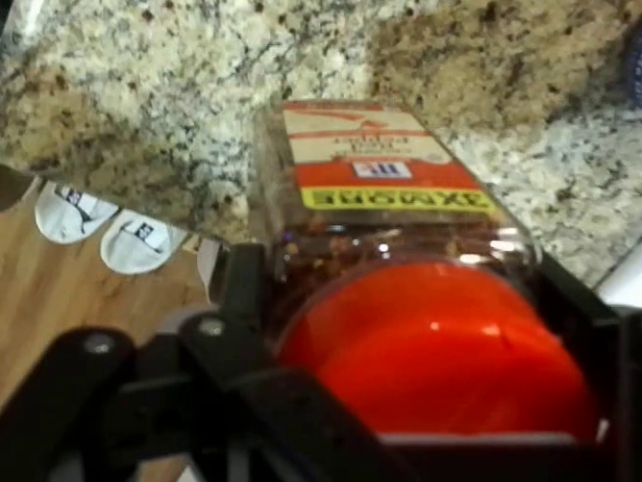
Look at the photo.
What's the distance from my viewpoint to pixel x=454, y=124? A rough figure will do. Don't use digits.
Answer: thirty-six centimetres
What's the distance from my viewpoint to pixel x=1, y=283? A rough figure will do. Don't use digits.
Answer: one hundred thirty-nine centimetres
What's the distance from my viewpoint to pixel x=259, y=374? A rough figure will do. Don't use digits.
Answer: ten centimetres
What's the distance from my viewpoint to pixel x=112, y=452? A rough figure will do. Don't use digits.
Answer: eleven centimetres
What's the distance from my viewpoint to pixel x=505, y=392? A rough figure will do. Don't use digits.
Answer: twelve centimetres
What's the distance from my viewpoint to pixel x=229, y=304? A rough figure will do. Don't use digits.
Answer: thirteen centimetres
